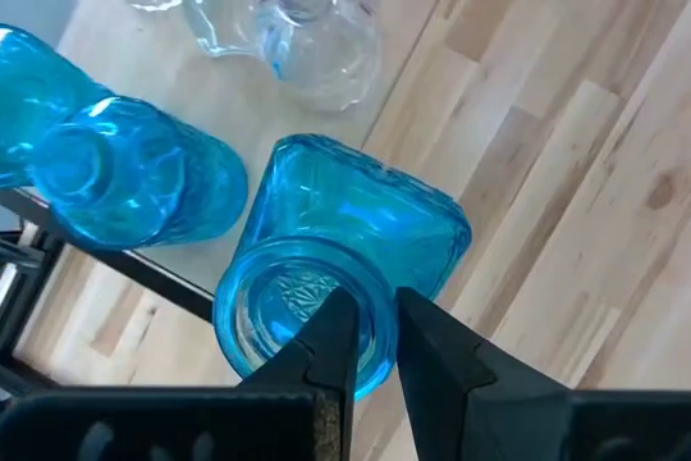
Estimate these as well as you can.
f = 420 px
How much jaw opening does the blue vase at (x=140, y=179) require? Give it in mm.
In reality, the blue vase at (x=140, y=179) is 59 mm wide.
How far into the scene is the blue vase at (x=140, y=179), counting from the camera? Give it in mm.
In this image, the depth of the blue vase at (x=140, y=179) is roughly 157 mm.
